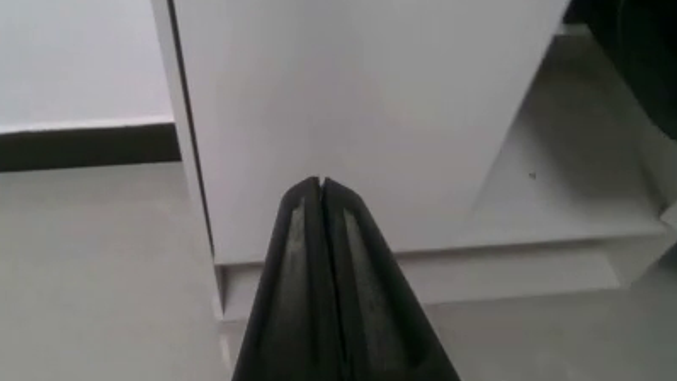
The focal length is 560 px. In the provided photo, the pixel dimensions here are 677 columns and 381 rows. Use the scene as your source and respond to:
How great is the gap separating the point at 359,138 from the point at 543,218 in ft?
0.749

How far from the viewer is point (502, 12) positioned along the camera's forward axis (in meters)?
0.308

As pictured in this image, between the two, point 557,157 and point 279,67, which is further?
point 557,157

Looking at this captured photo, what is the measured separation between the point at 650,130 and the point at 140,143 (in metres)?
0.509

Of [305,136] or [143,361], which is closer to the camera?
[305,136]

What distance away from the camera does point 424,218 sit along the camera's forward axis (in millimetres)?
445

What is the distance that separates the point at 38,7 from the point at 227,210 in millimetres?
280

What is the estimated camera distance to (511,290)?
0.594 meters

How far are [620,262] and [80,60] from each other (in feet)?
1.918

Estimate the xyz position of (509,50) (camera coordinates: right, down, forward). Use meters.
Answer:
(0.094, -0.078, 0.328)

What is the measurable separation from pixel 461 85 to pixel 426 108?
0.024 meters

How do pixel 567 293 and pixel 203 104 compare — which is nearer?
pixel 203 104

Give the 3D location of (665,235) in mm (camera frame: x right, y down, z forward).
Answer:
(294, 42, 536)

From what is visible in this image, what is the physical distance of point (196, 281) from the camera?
562mm

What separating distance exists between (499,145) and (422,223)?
0.301 ft

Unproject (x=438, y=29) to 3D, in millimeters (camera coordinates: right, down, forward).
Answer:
(51, -85, 309)

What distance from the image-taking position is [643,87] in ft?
1.086

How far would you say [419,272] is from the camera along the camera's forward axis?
22.96 inches

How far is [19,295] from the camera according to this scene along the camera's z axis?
0.526 m

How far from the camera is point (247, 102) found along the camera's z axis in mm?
320

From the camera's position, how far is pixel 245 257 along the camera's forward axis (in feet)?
1.452
